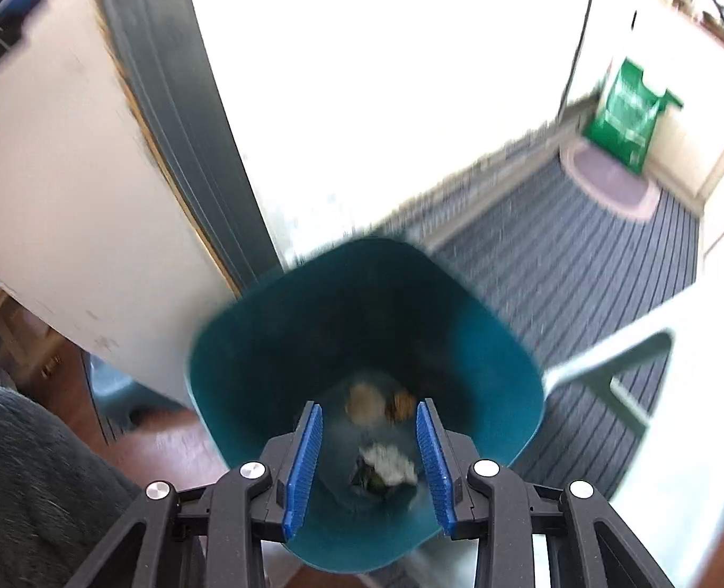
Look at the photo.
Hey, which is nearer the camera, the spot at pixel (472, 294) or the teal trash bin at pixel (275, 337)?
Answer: The spot at pixel (472, 294) sits closer.
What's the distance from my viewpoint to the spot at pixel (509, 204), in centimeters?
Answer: Roughly 71 centimeters.
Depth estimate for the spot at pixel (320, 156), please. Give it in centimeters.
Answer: 32 centimeters, roughly.
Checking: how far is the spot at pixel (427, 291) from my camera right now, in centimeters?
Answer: 30 centimeters, roughly.
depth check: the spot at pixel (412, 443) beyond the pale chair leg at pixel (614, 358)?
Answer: yep
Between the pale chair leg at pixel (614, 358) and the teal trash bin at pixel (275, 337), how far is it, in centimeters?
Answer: The distance is about 32 centimeters.
